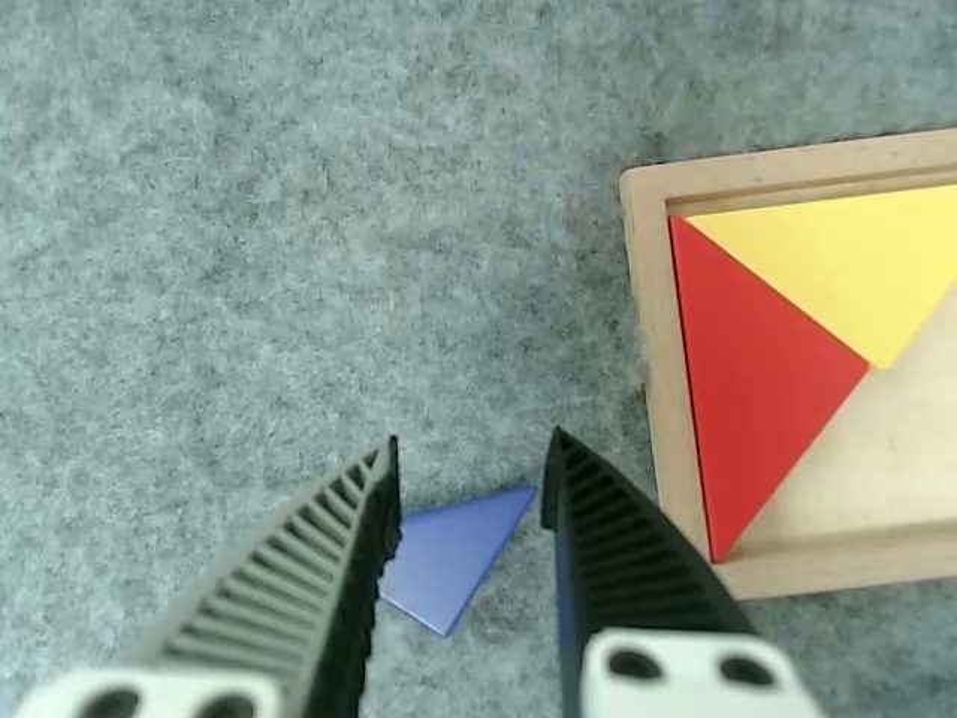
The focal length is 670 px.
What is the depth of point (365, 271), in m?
0.186
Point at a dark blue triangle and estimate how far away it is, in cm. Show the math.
Position in the image: (450, 552)
Edge pixels: (410, 512), (493, 565)
Apparent size = √((493 − 410)² + (565 − 512)²) = 98 px
Actual size ≈ 2.6 cm
Depth = focal length × actual size / apparent size = 670 × 2.6 / 98 = 17.8 cm
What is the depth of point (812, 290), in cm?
17.8
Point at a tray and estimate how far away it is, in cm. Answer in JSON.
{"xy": [648, 299], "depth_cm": 18.2}
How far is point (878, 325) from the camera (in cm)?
17.6
